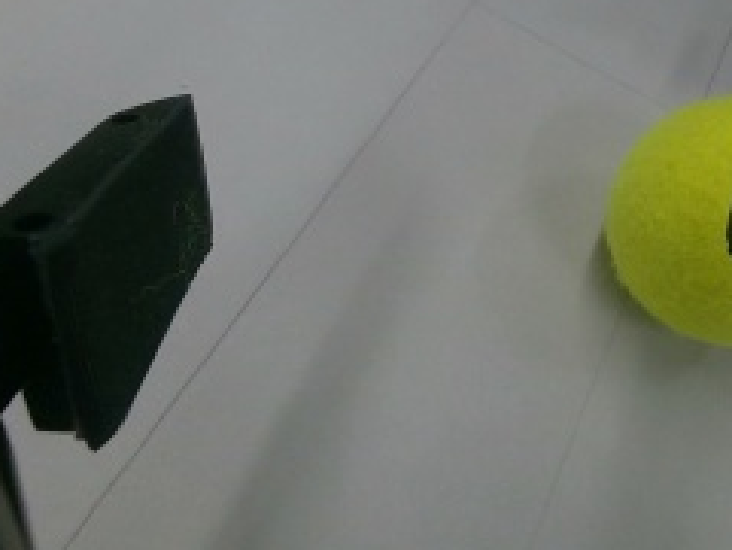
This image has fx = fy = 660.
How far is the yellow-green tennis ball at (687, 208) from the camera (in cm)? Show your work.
Real span: about 5.8 cm
Opposite edges: (670, 116), (713, 340)
Span in the image = sqrt((713 - 670)^2 + (340 - 116)^2) = 228 px
Depth = focal length * real span / span in the image = 660 * 5.8 / 228 = 16.8 cm
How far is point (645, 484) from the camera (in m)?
0.172
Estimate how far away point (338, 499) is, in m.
0.156
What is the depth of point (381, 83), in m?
0.219
